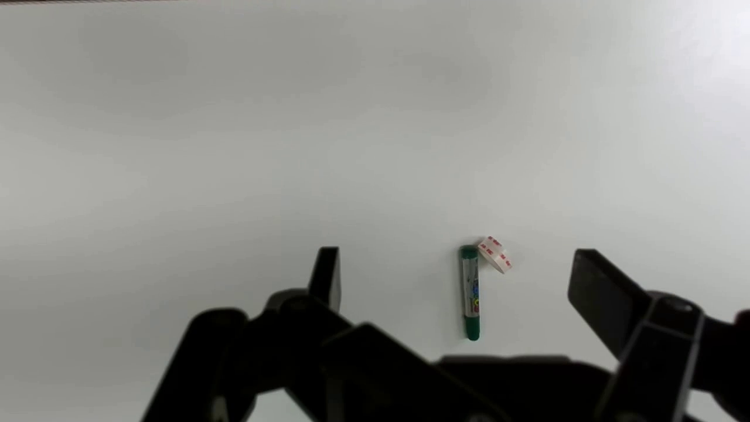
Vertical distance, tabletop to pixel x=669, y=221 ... 0.0 centimetres
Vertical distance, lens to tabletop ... 46.8 centimetres
